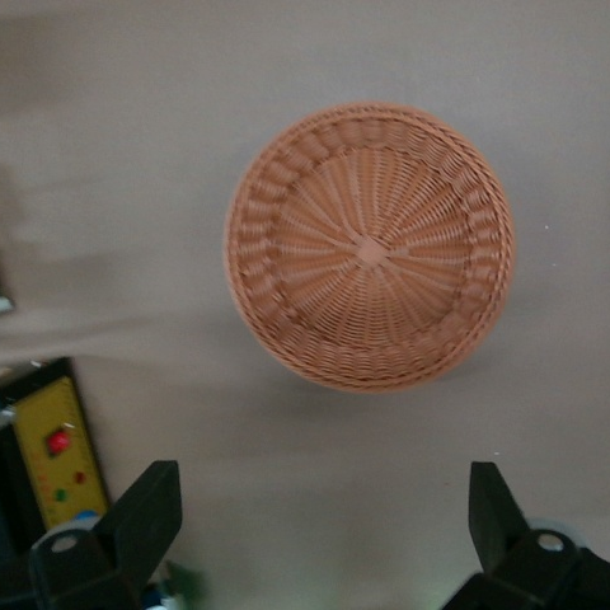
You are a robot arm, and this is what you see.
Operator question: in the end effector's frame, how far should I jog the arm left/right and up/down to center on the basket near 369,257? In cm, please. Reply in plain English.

To line the gripper up with the basket near 369,257 in its own frame, it should move 1.8 centimetres to the right and 4.8 centimetres up.

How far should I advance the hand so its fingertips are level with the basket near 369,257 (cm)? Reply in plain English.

Moving straight along its axis, the tool tip reaches the level of the basket near 369,257 after 39.6 centimetres.

